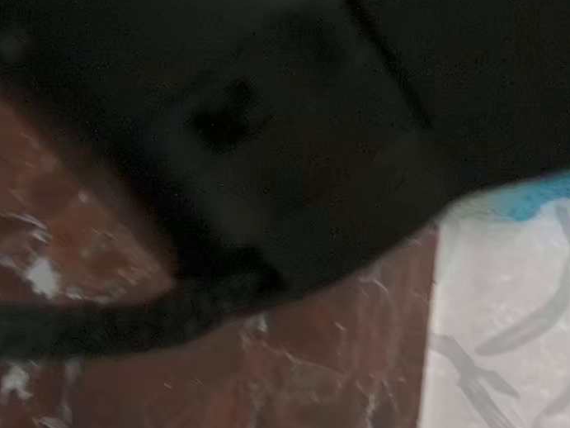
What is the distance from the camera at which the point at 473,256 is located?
595 millimetres

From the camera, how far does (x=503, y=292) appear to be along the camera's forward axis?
0.56 metres

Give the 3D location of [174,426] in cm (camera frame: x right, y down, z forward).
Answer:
(-6.7, 13.2, 40.6)

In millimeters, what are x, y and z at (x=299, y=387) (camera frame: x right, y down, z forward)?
(16, 133, 472)

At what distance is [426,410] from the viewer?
0.61 meters

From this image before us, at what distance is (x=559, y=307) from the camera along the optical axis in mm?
510

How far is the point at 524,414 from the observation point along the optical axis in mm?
522

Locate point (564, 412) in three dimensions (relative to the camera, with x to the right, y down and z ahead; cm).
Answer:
(27.0, 18.2, 49.1)

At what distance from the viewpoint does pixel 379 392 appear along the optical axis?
53.0 cm

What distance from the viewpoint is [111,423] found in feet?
1.25

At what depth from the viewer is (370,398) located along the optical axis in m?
0.52

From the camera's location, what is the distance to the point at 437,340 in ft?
2.01
